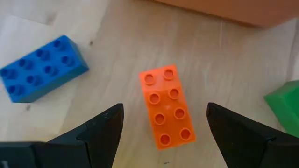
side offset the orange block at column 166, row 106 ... Right 0.1 inches
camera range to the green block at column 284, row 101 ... 4.8 inches
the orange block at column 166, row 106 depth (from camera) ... 4.6 inches
